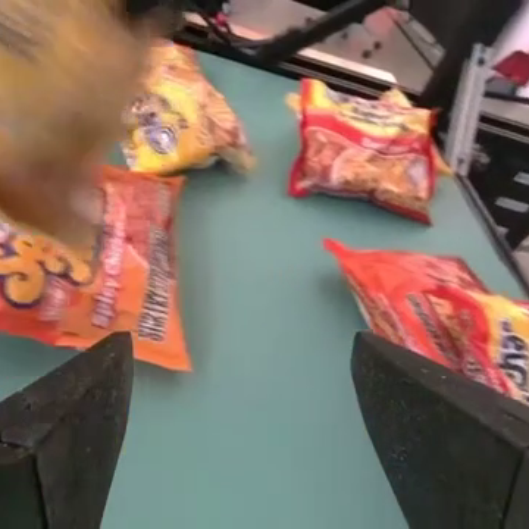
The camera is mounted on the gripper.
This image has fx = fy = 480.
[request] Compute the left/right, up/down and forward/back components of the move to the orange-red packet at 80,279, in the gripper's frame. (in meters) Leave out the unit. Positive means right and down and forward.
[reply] [-0.069, 0.029, 0.119]
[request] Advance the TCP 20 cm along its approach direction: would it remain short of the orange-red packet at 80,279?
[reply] no
